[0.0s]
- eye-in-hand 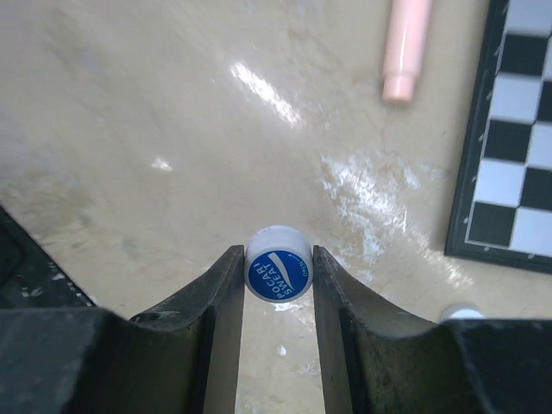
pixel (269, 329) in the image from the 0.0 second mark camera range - 32.8 cm
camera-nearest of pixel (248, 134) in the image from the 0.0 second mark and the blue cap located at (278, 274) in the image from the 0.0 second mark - the blue cap located at (278, 274) in the image from the 0.0 second mark
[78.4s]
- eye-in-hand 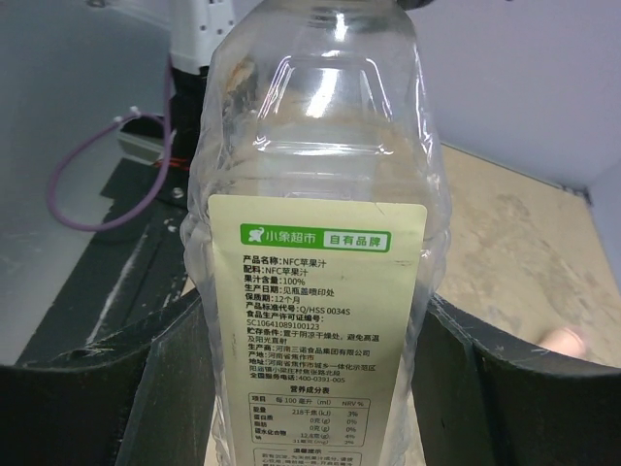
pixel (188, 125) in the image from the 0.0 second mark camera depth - 33.4 cm
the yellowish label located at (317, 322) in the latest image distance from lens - 9.9 cm
